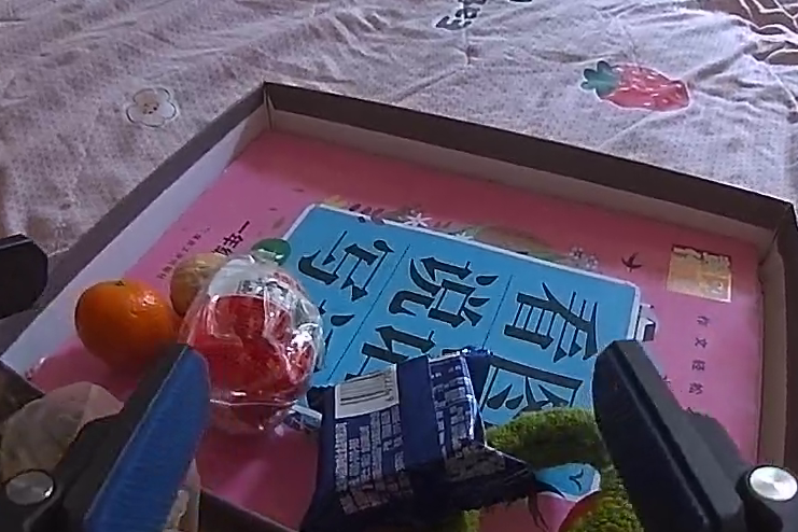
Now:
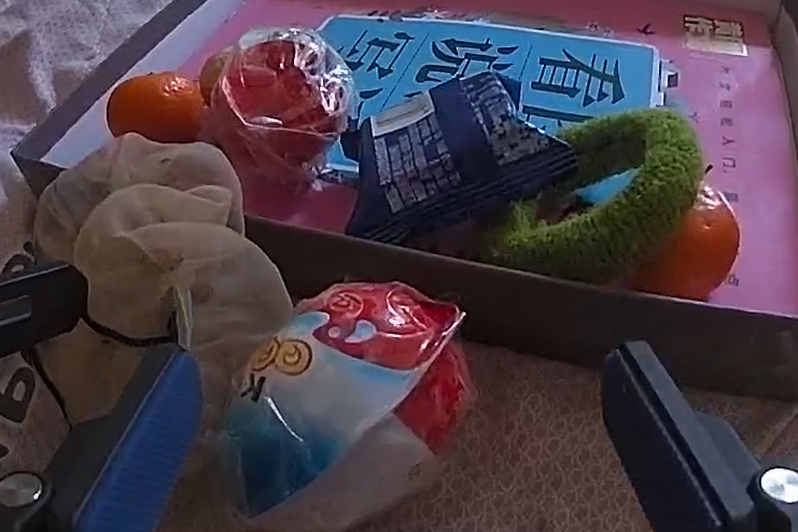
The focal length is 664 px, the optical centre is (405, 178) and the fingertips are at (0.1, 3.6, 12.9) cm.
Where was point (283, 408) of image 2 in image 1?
out of view
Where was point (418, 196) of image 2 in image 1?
[371, 503]
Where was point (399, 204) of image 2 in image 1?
[352, 508]
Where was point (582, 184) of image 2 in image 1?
[537, 474]
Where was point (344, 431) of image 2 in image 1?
out of view
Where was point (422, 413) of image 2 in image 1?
out of view
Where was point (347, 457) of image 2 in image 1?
out of view
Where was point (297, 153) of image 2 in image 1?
[259, 415]
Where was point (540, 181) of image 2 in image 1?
[491, 495]
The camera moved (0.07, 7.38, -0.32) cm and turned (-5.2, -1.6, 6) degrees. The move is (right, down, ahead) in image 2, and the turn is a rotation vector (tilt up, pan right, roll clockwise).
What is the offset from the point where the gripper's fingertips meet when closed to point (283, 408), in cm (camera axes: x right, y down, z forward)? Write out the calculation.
In image 1: out of view, so can't triangulate
Estimated depth: about 13.1 cm
Right of the camera: about -2.6 cm
Down from the camera: about 4.8 cm
Offset = (right, down, depth) - fingertips = (-2.6, 4.8, 13.1) - (0.1, 3.6, 12.9) = (-2.7, 1.2, 0.2) cm
If I closed now, would that point be between the fingertips? maybe
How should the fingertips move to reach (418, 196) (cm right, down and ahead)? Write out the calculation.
In image 1: (371, 503)
Lens distortion: too large to triangulate
Estimated depth: about 19.0 cm
Right of the camera = (x - centre x) * depth / focal length = (418 - 405) * 19.0 / 664 = 0.4 cm
Down from the camera = (y - centre y) * depth / focal length = (196 - 178) * 19.0 / 664 = 0.5 cm
Offset = (right, down, depth) - fingertips = (0.4, 0.5, 19.0) - (0.1, 3.6, 12.9) = (0.3, -3.1, 6.1) cm
If I closed now, would that point be between the fingertips? no
